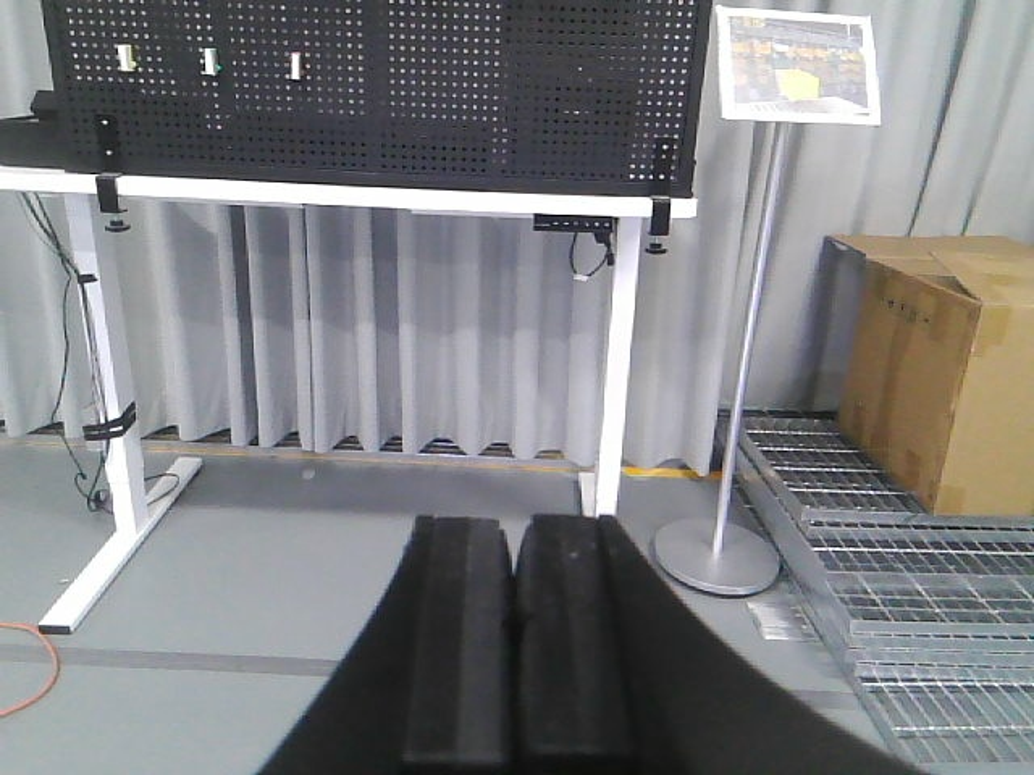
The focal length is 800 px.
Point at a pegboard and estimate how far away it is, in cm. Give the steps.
Position in the image: (374, 83)
Endpoints: (58, 97), (698, 97)
Apparent size = 698 − 58 = 640 px
True size ≈ 99.3 cm
Depth = focal length × true size ÷ apparent size = 800 × 99.3 ÷ 640 = 124.1 cm
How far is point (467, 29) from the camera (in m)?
1.223
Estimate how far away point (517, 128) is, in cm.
127.1
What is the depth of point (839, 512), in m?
1.656
